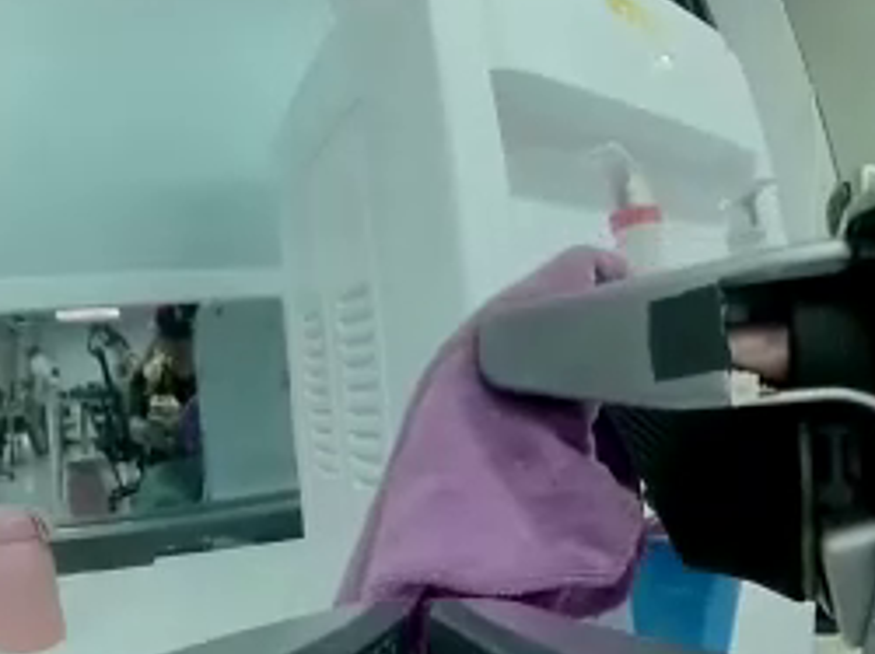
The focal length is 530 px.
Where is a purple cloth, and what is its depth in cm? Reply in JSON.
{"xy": [498, 501], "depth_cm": 12.8}
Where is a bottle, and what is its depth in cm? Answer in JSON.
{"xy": [19, 575], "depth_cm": 39.6}
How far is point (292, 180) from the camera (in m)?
0.384
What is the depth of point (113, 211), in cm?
74.3
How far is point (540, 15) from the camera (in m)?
0.230
